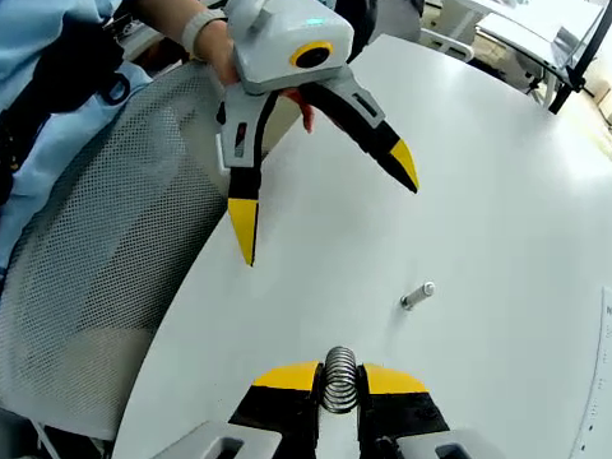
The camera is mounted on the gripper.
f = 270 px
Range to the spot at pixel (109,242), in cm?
About 23.6 centimeters.
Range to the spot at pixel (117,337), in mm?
About 237 millimeters.
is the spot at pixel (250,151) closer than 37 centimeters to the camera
Yes.
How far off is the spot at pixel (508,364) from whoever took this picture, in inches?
About 8.4 inches.
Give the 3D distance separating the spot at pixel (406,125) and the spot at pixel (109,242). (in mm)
About 421 millimeters.
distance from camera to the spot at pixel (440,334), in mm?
About 237 millimeters.
